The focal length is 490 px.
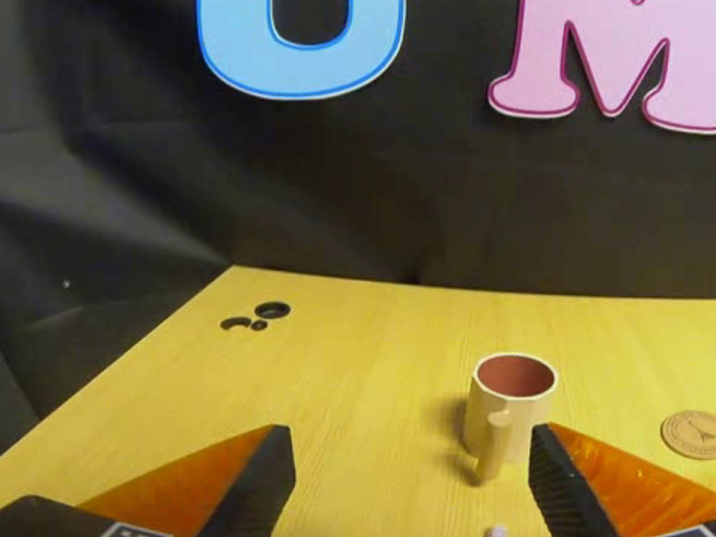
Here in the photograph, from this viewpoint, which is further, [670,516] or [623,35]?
[623,35]

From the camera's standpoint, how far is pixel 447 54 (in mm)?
526

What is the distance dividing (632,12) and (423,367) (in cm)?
56.3

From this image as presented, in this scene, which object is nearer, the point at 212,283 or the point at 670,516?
the point at 670,516

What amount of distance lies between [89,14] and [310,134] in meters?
0.418

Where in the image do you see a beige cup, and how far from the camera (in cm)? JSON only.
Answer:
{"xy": [506, 411], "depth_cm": 37.3}

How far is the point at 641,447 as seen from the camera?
398 mm

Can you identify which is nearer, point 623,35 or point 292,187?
point 623,35

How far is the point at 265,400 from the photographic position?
498 millimetres

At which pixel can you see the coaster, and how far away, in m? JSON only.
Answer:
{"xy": [698, 436], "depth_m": 0.390}

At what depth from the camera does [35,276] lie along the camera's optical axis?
0.662 metres

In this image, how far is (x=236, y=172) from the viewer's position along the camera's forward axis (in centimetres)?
66.9

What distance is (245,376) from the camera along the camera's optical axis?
538mm

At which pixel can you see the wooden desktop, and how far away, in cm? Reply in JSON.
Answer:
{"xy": [360, 390], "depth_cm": 52.2}

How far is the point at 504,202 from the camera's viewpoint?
2.060 ft

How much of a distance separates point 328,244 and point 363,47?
0.326m

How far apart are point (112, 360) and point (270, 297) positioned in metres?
0.310

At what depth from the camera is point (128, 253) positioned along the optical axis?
0.736 meters

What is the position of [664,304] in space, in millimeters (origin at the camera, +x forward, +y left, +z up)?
(669, -492, -79)

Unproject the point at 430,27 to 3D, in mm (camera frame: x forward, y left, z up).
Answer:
(510, -82, 328)
